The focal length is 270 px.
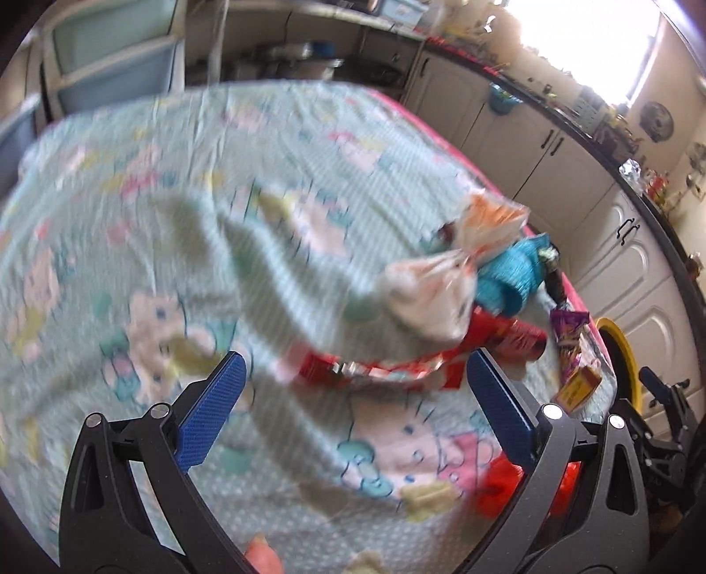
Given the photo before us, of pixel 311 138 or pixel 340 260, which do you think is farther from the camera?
pixel 311 138

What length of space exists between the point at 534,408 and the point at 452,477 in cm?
12.5

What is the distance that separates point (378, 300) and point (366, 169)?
185 millimetres

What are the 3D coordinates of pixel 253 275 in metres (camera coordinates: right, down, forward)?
(-0.072, -0.004, 0.190)

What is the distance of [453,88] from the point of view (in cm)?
111.5

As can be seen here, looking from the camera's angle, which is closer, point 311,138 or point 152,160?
point 152,160

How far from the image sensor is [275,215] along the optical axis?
232 mm

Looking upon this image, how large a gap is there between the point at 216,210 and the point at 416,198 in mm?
221

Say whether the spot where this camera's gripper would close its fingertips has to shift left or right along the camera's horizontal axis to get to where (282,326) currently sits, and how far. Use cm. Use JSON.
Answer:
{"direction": "left", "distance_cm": 4.6}

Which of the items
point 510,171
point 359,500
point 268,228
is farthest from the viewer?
point 510,171

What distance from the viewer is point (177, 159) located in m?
0.247

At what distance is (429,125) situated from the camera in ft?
4.435

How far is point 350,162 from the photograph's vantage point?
31.6 centimetres

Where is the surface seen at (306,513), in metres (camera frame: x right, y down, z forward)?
(-0.027, 0.135, 0.114)

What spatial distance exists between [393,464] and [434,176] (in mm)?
347

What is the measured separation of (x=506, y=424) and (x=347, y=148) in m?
0.353

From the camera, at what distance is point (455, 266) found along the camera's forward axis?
0.202 metres

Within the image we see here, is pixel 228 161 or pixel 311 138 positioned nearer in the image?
pixel 228 161

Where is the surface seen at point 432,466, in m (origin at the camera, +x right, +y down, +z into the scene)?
(0.053, 0.123, 0.145)

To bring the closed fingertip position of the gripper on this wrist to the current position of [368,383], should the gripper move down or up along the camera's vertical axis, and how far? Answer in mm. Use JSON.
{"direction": "down", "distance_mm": 28}

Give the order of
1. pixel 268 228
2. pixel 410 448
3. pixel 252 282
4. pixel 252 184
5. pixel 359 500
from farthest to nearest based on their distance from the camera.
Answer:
pixel 252 184 → pixel 268 228 → pixel 252 282 → pixel 410 448 → pixel 359 500

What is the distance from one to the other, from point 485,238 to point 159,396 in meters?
0.282

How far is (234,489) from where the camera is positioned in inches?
4.39

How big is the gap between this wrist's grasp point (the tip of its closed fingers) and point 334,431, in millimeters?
60

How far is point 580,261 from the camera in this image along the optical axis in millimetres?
994

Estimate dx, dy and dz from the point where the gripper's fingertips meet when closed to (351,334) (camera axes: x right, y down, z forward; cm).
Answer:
(0.0, 0.3, 5.8)

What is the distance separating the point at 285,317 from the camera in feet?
0.587
